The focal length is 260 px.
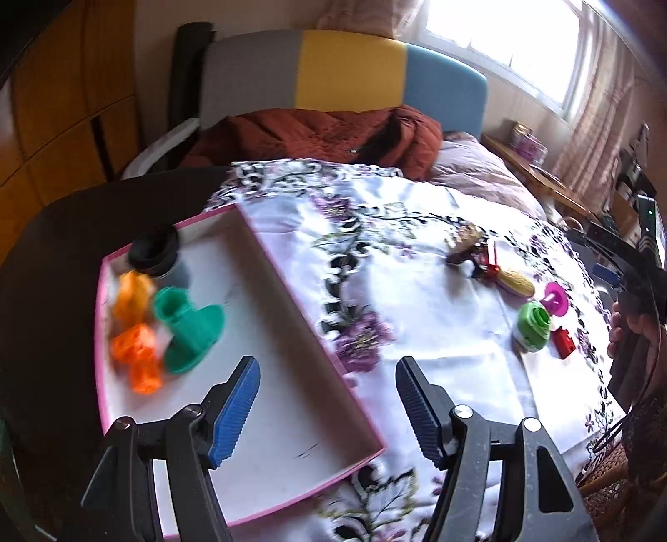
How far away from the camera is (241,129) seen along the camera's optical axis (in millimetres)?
604

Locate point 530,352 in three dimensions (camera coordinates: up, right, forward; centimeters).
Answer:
(-7.5, 24.8, 23.5)

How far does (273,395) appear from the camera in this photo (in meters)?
0.184

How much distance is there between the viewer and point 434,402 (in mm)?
79

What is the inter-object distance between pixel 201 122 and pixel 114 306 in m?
0.903

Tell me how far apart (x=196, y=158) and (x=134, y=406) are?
0.733 meters

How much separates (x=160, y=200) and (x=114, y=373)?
301 mm

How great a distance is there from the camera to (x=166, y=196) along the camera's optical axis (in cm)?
34.9

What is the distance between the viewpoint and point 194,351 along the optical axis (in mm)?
188

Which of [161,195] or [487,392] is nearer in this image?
[487,392]

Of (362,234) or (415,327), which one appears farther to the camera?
(362,234)

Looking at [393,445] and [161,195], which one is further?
[161,195]

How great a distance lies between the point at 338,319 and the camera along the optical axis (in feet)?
0.800

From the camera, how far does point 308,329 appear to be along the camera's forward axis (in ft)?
0.634

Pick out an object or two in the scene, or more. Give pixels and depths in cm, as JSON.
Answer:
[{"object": "pink-rimmed white tray", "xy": [292, 300], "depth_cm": 20.6}, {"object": "green flanged cup", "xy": [190, 329], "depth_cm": 16.9}, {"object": "rust quilt", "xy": [325, 134], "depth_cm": 62.8}, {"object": "black-topped grey cylinder", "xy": [156, 252], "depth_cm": 19.0}]

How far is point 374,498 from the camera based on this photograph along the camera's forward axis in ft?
0.462

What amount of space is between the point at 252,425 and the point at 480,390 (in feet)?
0.672

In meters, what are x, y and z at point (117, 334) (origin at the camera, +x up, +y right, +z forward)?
(-0.044, -0.214, 0.193)
